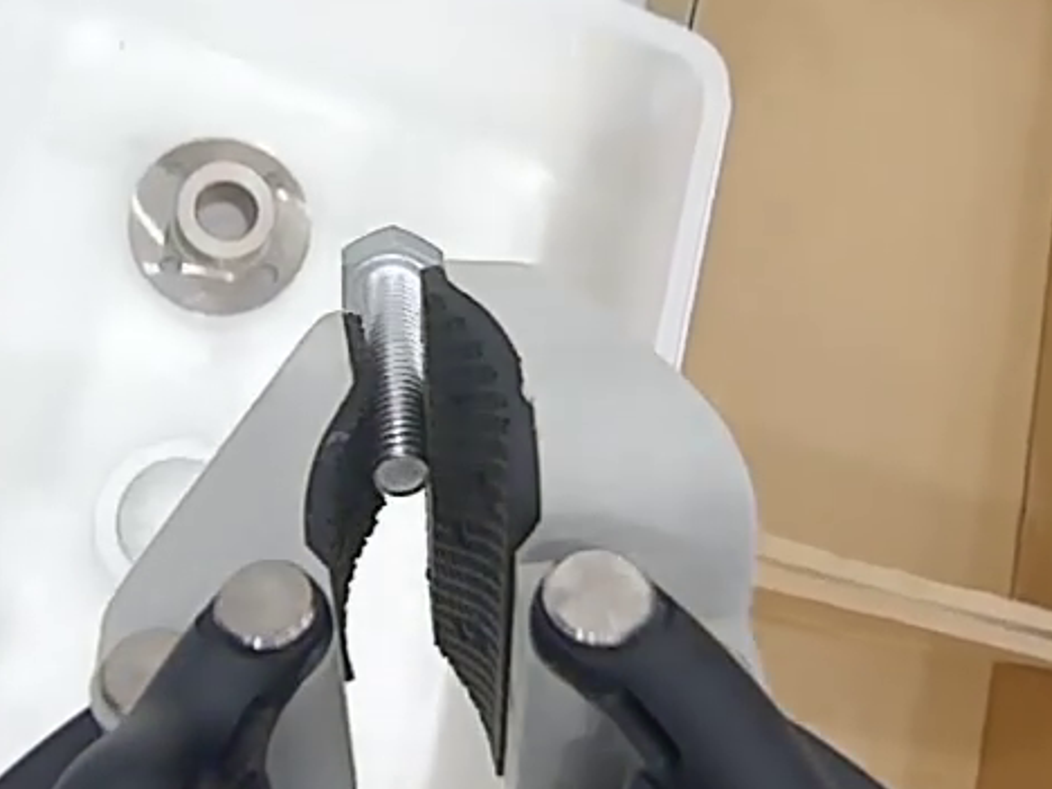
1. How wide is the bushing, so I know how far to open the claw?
5.5 cm
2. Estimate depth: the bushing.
33.8 cm
